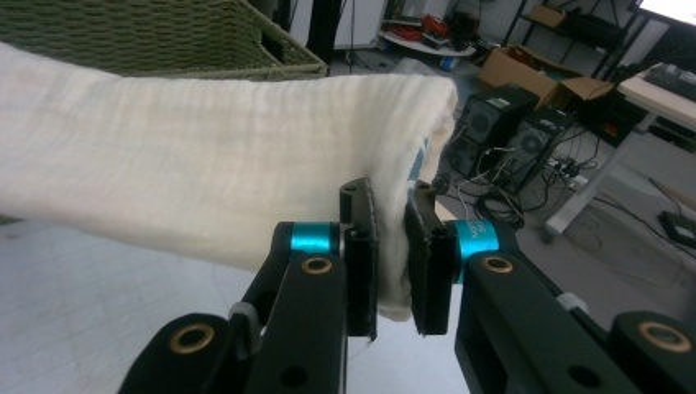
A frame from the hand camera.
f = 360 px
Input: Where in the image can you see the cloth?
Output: (204,164)
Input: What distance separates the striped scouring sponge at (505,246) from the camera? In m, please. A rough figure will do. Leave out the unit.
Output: Striped scouring sponge not found.
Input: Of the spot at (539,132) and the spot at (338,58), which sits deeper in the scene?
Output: spot at (338,58)
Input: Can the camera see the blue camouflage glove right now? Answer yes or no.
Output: No.
